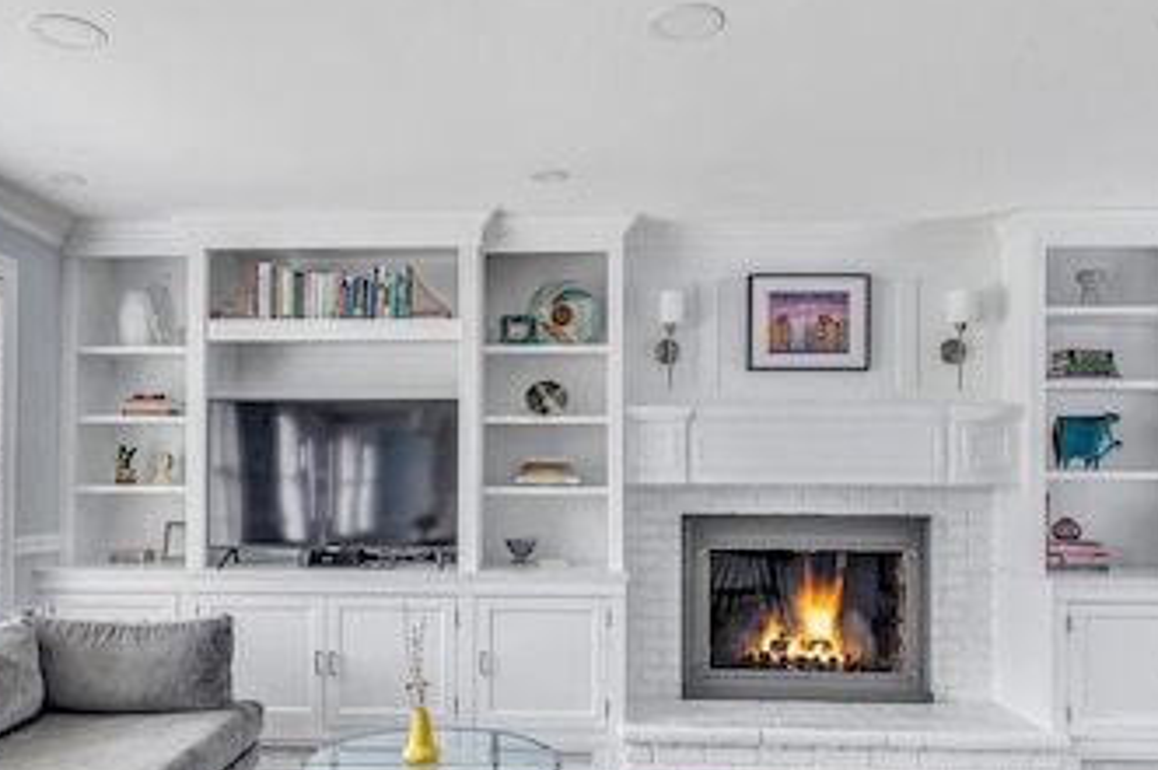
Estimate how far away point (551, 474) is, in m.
4.336
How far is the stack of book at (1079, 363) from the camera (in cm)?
418.8
